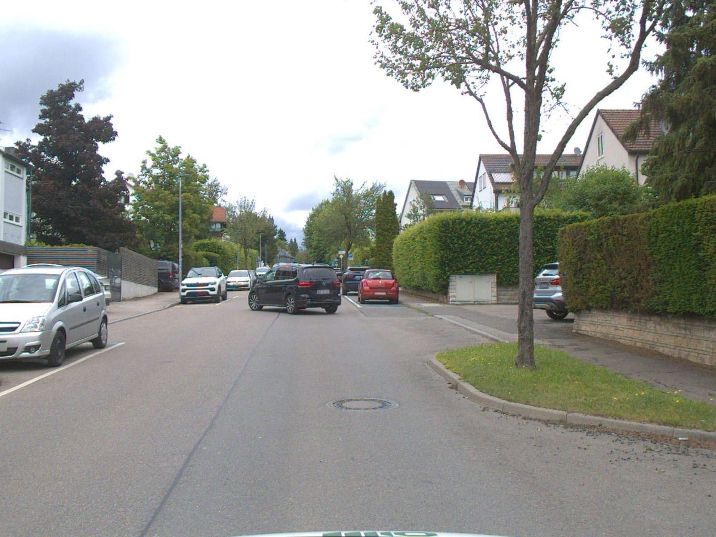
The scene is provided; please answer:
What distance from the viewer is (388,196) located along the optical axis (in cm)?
6034

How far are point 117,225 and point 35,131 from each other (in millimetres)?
8021

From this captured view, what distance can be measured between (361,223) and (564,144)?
52110 mm

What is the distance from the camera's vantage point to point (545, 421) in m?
7.33

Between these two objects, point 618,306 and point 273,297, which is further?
point 273,297

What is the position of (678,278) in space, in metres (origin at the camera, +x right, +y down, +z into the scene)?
(4.89, 0.14, 11.15)

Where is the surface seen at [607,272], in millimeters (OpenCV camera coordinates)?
(4794, 80, 14010)

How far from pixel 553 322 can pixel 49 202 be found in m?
36.0

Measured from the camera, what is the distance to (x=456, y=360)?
36.1ft

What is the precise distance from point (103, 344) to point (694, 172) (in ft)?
40.2

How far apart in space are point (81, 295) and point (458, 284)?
20408mm

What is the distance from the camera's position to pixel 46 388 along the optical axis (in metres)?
9.88

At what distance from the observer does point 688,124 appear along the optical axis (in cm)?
1311

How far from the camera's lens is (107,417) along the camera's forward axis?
25.5 ft

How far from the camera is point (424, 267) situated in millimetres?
33479

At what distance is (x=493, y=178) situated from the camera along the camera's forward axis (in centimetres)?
6774

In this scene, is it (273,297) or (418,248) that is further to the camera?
(418,248)

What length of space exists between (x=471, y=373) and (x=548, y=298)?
10774mm

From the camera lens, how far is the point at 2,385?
1011 centimetres

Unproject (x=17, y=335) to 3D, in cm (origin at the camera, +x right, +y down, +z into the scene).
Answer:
(-538, 101, 1131)

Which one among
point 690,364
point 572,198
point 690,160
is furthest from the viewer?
point 572,198

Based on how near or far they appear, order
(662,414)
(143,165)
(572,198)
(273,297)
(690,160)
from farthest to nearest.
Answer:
(143,165) → (572,198) → (273,297) → (690,160) → (662,414)
